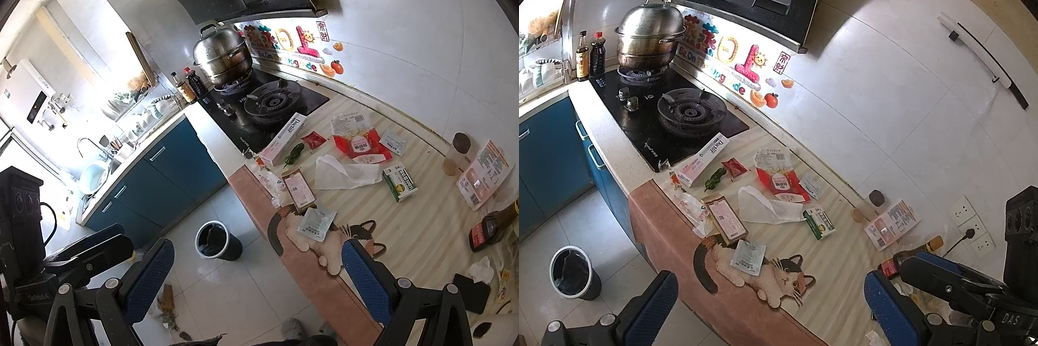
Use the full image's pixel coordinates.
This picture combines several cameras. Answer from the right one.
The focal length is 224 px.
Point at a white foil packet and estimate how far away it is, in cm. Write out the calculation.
Position in the image: (748, 257)
Edge pixels: (734, 253), (762, 261)
Apparent size = √((762 − 734)² + (261 − 253)²) = 29 px
Physical size ≈ 7.8 cm
Distance from the camera = focal length × physical size / apparent size = 224 × 7.8 / 29 = 60.2 cm
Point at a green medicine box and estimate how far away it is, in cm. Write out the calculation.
Position in the image: (819, 220)
Edge pixels: (811, 207), (826, 235)
Apparent size = √((826 − 811)² + (235 − 207)²) = 32 px
Physical size ≈ 10.6 cm
Distance from the camera = focal length × physical size / apparent size = 224 × 10.6 / 32 = 74.2 cm
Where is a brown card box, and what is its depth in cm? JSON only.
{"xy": [726, 219], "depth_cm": 60.3}
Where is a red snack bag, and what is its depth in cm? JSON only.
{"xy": [782, 183], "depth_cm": 75.8}
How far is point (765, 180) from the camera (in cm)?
73.6
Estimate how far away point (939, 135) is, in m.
0.542
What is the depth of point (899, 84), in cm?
53.8
